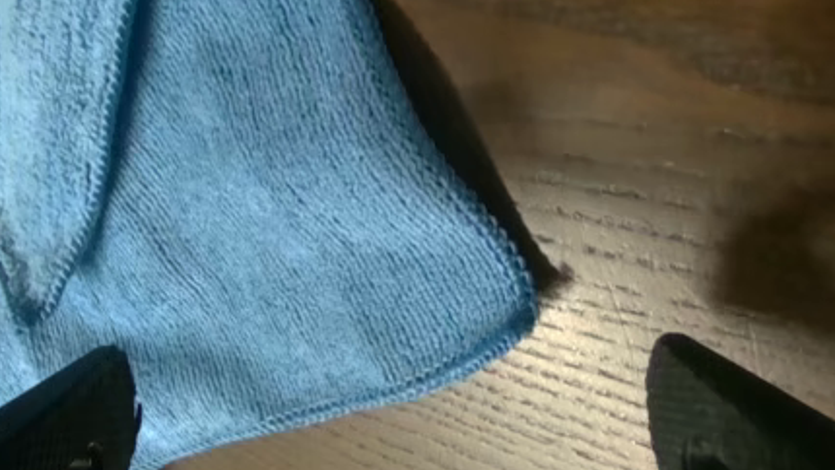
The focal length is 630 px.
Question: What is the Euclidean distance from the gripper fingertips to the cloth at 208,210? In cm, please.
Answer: The gap is 8.3 centimeters.

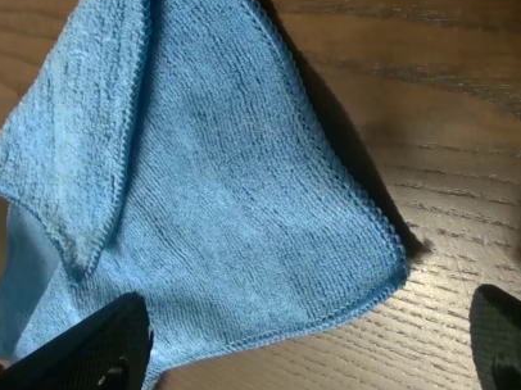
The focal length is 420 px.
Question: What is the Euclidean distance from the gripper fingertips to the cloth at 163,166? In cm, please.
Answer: The gap is 9.5 centimeters.

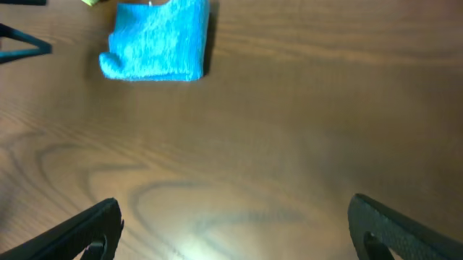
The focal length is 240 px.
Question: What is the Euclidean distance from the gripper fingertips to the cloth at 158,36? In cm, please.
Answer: The gap is 30.5 centimeters.

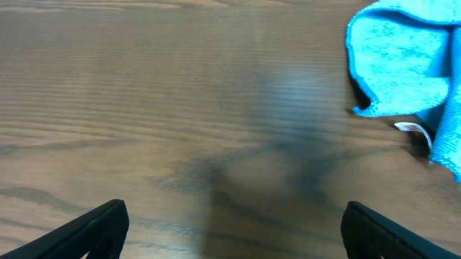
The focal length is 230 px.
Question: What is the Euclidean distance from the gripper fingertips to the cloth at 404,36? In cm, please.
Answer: The gap is 26.5 centimeters.

